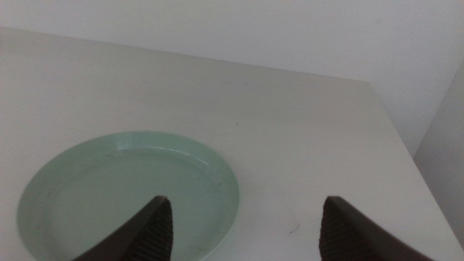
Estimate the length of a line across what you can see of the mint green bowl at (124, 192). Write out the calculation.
Actual size ~ 19.2 cm
Edge pixels: (22, 196), (238, 196)
Size in pixels = 238 - 22 = 216 px
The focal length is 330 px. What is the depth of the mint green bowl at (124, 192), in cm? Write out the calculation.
Depth = focal length * actual size / size in pixels = 330 * 19.2 / 216 = 29.3 cm
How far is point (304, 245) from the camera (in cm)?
29.4
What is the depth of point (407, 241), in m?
0.312
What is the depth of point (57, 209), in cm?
29.3
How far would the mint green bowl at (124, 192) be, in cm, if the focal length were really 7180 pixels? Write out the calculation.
Depth = focal length * actual size / size in pixels = 7180 * 19.2 / 216 = 638.2 cm
